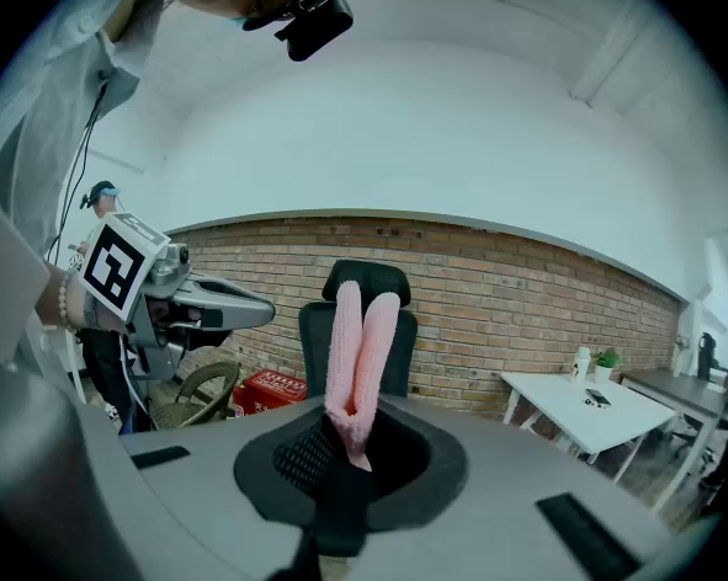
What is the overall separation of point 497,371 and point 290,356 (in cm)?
115.7

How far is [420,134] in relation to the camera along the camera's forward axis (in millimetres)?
791

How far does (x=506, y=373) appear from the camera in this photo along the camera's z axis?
799 mm

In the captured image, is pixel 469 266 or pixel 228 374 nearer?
pixel 228 374

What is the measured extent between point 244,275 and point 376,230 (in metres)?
0.889

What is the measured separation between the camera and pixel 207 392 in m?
1.099

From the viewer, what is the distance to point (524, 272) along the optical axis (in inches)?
32.81

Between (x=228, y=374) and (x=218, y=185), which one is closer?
(x=228, y=374)

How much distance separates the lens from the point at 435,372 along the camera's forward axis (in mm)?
868

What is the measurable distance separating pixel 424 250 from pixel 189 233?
1921 mm

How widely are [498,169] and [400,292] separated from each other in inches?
32.03

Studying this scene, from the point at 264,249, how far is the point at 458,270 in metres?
1.143

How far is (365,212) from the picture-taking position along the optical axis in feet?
2.808

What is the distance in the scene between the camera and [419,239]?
93.3 centimetres

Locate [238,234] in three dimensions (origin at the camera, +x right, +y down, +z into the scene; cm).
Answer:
(-88.0, -40.3, 112.1)

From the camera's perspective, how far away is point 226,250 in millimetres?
1133

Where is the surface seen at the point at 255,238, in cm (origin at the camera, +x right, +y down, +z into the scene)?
(-71.1, -35.2, 109.0)

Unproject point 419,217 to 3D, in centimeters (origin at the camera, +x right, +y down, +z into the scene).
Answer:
(27.1, -35.9, 85.8)

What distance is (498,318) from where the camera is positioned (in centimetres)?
84.1

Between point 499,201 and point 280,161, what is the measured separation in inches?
46.33

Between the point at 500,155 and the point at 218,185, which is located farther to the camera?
the point at 218,185
